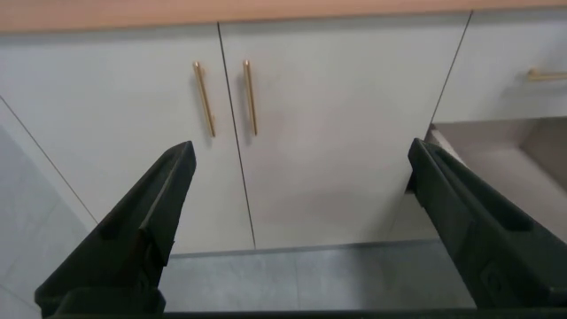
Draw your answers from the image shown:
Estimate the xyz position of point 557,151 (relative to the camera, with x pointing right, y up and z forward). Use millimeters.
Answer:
(666, 31, 694)

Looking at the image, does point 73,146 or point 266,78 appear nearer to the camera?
point 266,78

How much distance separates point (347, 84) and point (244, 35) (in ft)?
0.660

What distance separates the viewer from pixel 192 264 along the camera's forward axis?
3.211 ft

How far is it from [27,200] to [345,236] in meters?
0.778

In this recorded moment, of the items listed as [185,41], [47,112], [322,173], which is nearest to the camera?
[185,41]

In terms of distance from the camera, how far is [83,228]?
74.6cm

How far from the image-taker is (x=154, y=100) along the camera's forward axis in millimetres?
522

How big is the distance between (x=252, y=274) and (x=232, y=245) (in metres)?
0.152

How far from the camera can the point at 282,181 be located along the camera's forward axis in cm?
69.4

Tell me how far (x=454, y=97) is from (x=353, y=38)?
0.254m

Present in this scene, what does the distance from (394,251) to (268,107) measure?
2.379 ft

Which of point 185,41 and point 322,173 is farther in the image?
point 322,173

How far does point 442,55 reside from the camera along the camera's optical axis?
504mm

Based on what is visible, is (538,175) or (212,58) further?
(538,175)

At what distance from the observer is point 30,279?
581 millimetres

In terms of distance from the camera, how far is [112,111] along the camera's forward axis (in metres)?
0.530

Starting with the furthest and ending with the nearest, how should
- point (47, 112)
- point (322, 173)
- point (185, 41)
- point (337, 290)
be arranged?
1. point (337, 290)
2. point (322, 173)
3. point (47, 112)
4. point (185, 41)

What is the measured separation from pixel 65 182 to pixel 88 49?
0.340 meters

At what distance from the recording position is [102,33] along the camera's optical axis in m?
0.438

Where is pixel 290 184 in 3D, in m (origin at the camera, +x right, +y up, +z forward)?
(0.019, -0.051, 0.703)

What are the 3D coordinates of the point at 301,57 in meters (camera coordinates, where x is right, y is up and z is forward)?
(0.032, 0.179, 0.487)

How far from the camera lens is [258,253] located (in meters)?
1.004
